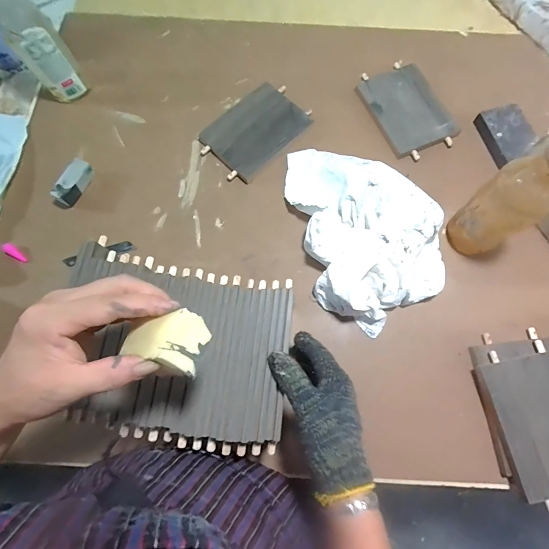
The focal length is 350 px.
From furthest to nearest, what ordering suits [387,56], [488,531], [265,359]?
[488,531] → [387,56] → [265,359]

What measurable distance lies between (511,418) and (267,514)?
30.7cm

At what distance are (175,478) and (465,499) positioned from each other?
47.82 inches

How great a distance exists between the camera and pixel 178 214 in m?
0.539

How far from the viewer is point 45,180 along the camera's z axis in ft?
1.871

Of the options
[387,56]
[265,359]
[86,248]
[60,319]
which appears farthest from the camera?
[387,56]

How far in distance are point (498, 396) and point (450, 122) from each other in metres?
0.420

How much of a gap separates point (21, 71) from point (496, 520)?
173.0 centimetres

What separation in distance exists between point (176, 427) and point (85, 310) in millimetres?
170

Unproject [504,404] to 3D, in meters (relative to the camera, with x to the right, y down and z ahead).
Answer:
(0.283, 0.159, 0.418)

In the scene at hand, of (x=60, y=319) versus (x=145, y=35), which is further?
(x=145, y=35)

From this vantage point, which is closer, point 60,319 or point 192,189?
point 60,319

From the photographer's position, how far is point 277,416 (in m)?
0.351

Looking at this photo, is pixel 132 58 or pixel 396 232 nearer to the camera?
pixel 396 232

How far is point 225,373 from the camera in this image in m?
0.359

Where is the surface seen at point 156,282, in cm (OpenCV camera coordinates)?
(-12.9, 0.8, 39.7)

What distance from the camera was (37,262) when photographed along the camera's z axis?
55.3 cm

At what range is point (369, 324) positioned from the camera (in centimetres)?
47.6

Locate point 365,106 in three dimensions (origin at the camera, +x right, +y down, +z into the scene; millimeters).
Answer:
(155, -284, 577)

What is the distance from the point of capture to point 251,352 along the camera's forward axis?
1.189ft

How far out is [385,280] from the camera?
1.475 feet

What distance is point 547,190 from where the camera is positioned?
1.166 ft

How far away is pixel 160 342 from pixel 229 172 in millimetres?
374
